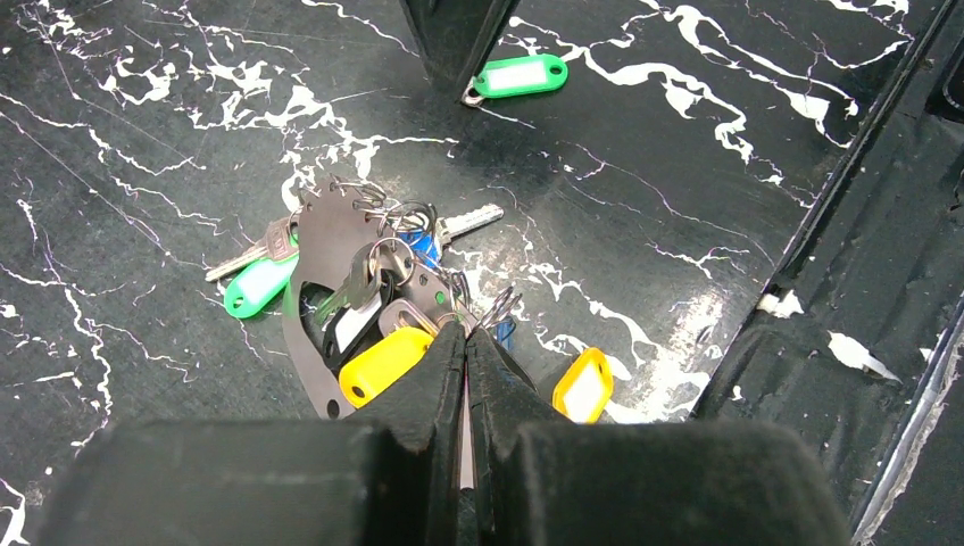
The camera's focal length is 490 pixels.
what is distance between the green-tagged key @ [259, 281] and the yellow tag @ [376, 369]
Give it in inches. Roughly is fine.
Looks like 4 inches.
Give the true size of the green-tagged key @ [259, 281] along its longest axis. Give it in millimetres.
I'd say 33 millimetres.
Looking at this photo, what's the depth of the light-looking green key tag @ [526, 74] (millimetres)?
Estimated at 250 millimetres.
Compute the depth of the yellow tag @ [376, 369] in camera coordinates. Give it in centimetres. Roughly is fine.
Close to 17 centimetres.
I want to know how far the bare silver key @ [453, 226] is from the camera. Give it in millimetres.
Approximately 232 millimetres.
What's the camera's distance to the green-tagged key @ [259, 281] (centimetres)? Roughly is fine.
Roughly 23 centimetres from the viewpoint.
